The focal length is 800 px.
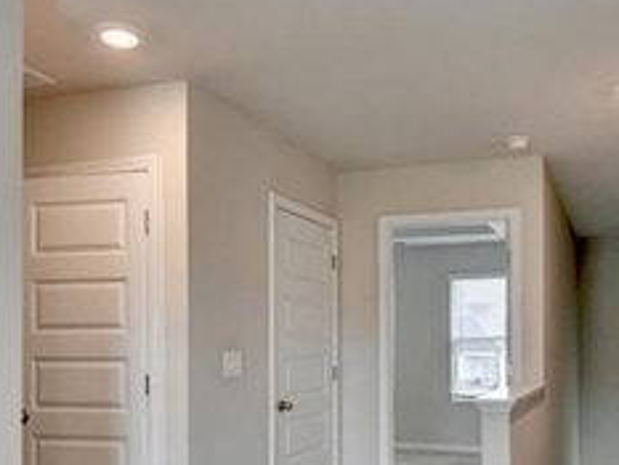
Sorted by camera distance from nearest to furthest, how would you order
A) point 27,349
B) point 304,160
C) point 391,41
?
point 391,41 < point 27,349 < point 304,160

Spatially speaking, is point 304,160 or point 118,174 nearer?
point 118,174

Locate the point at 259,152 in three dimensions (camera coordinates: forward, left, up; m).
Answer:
(4.08, 0.24, 0.37)

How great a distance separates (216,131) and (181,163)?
0.32 meters

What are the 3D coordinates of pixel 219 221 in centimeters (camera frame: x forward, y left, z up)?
(365, 39, 3)

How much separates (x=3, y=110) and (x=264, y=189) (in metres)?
1.90

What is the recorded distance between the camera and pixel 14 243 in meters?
2.32

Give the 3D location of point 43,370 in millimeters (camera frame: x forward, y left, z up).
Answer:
(3518, 1150, -618)

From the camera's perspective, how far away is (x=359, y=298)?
493 centimetres

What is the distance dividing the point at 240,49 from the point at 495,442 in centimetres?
180

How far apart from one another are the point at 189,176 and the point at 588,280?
5564mm

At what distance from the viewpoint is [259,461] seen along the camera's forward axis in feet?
12.5

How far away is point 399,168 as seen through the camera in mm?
4951

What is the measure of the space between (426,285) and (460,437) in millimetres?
1828

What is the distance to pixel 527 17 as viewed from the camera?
2.76m

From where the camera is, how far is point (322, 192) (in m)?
4.86

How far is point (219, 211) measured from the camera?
3.65 meters

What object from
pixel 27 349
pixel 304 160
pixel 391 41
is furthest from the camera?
pixel 304 160

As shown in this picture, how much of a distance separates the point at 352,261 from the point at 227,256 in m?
1.45

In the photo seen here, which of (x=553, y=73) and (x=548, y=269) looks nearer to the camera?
(x=553, y=73)

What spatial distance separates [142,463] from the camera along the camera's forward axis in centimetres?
330

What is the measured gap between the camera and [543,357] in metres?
4.66
